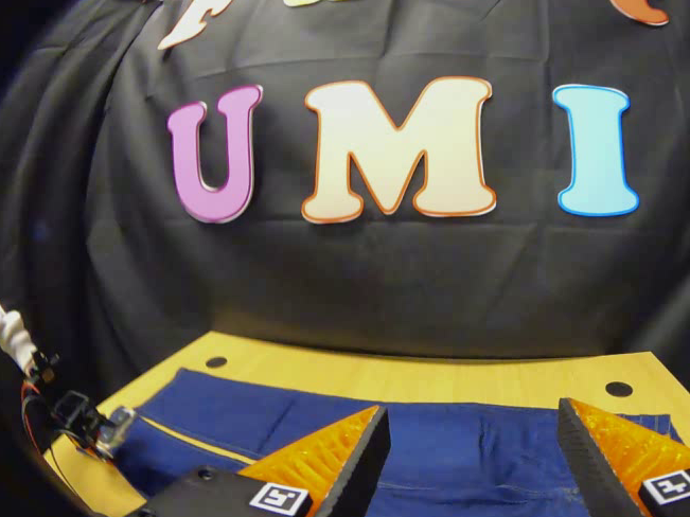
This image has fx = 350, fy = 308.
Report the point-to-point distance between the spot at pixel (404, 359) and the jeans at (470, 497). (in inches) About 17.1 in.
Report the point-to-point distance between the bench at (427, 375) and the spot at pixel (404, 64). (in inches) About 28.9 in.
Report the point-to-point distance between the spot at pixel (513, 386) and the spot at pixel (297, 174). (in inches) About 25.8 in.
Report the point-to-point distance between the spot at pixel (445, 370) and the spot at pixel (435, 291). (in inches) About 7.7 in.
Depth check: is the jeans at (470, 497) in front of the spot at pixel (297, 174) from the camera's point of view? (yes/no) Yes.
